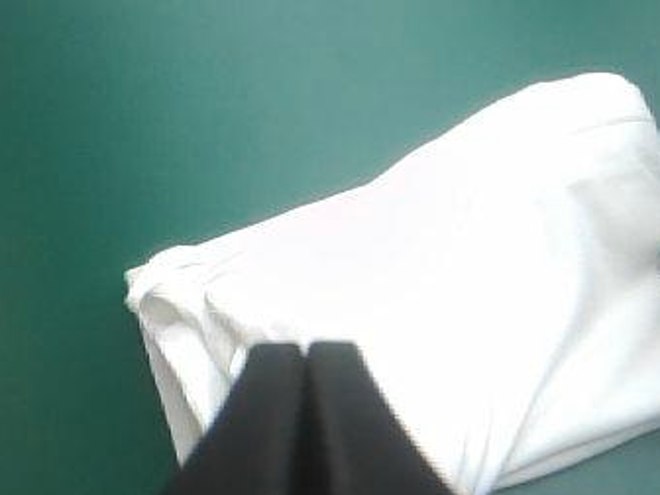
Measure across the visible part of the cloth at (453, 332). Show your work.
Actual span ≈ 15.6 cm
Edge pixels: (389, 170), (512, 482)
Span in the image = √((512 - 389)² + (482 - 170)²) = 335 px
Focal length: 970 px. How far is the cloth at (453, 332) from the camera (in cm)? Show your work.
Distance = focal length × actual span / span in the image = 970 × 15.6 / 335 = 45.2 cm
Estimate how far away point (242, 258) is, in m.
0.47
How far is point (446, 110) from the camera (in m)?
0.50
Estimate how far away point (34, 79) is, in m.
0.54
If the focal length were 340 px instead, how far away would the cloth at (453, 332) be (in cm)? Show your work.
Distance = focal length × actual span / span in the image = 340 × 15.6 / 335 = 15.8 cm
